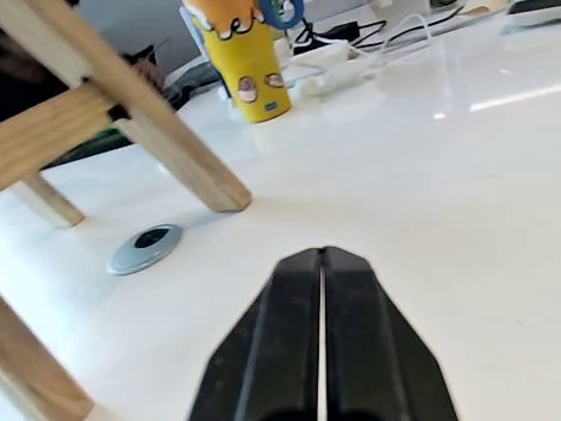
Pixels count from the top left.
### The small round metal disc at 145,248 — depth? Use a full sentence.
Seen from the camera, the small round metal disc at 145,248 lies at a depth of 28.9 centimetres.

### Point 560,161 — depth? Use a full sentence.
Seen from the camera, point 560,161 lies at a depth of 20.3 centimetres.

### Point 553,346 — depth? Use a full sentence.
Seen from the camera, point 553,346 lies at a depth of 11.9 centimetres.

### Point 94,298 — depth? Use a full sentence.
Seen from the camera, point 94,298 lies at a depth of 25.9 centimetres.

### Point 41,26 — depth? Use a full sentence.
Seen from the camera, point 41,26 lies at a depth of 19.8 centimetres.

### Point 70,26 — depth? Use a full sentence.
Seen from the camera, point 70,26 lies at a depth of 20.3 centimetres.

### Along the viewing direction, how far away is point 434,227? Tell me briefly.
Point 434,227 appears at a camera distance of 19.5 centimetres.

